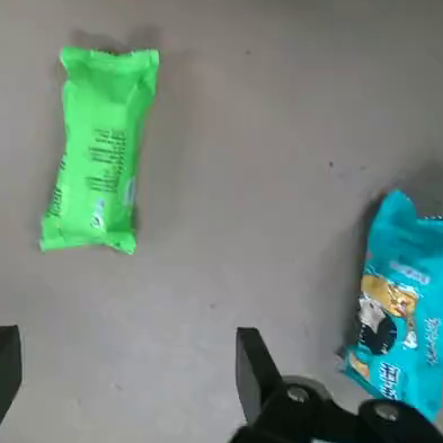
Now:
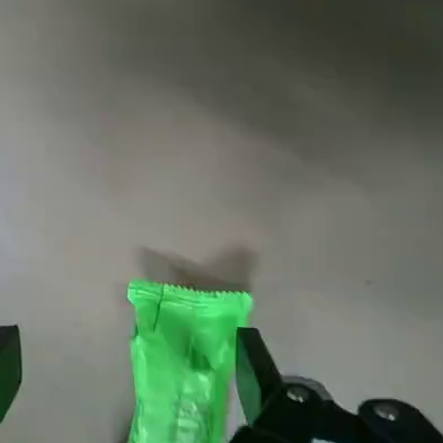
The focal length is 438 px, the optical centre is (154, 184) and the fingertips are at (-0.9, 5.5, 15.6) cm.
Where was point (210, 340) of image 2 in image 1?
[124, 86]
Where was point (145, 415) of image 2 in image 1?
[72, 136]
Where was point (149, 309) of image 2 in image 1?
[77, 67]
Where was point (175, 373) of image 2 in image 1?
[96, 106]
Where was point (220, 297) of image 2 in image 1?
[134, 55]
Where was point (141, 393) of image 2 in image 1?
[69, 121]
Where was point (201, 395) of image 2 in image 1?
[117, 122]
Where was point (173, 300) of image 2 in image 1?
[96, 60]
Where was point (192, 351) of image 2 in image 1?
[110, 91]
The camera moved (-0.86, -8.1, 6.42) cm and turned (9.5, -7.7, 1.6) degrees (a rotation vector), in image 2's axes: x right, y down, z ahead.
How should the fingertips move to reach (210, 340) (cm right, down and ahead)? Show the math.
In image 1: (124, 86)
Lens distortion: small
With the camera's turn undone = (124, 86) rotated by (-9.5, 7.7, -1.6) degrees = (181, 160)
Disparity in y = 160 − 340 = -180 px
Pixels from centre = 160 − 184 = -24 px
Depth = (focal length × move down − pixels from centre × move ahead) ÷ disparity = (438 × (-8.1) − (-24) × 6.42) ÷ (-180) = (-3547.8 − (-154.08)) ÷ (-180) = -3393.72 ÷ (-180) = 18.9 cm
Right of the camera = (x − centre x) × depth ÷ focal length = (210 − 154) × 18.9 ÷ 438 = 2.4 cm
Down from the camera = (y − centre y) × depth ÷ focal length = (340 − 184) × 18.9 ÷ 438 = 6.7 cm
Offset = (right, down, depth) − fingertips = (2.4, 6.7, 18.9) − (-0.9, 5.5, 15.6) = (3.3, 1.2, 3.3) cm
Between the fingers? no
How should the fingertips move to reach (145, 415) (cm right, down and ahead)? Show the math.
In image 1: (72, 136)
Lens distortion: small
With the camera's turn undone = (72, 136) rotated by (-9.5, 7.7, -1.6) degrees = (132, 211)
Disparity in y = 211 − 415 = -204 px
Pixels from centre = 211 − 184 = 27 px
Depth = (focal length × move down − pixels from centre × move ahead) ÷ disparity = (438 × (-8.1) − 27 × 6.42) ÷ (-204) = (-3547.8 − 173.34) ÷ (-204) = -3721.14 ÷ (-204) = 18.2 cm
Right of the camera = (x − centre x) × depth ÷ focal length = (145 − 154) × 18.2 ÷ 438 = -0.4 cm
Down from the camera = (y − centre y) × depth ÷ focal length = (415 − 184) × 18.2 ÷ 438 = 9.6 cm
Offset = (right, down, depth) − fingertips = (-0.4, 9.6, 18.2) − (-0.9, 5.5, 15.6) = (0.5, 4.1, 2.6) cm
Between the fingers? no
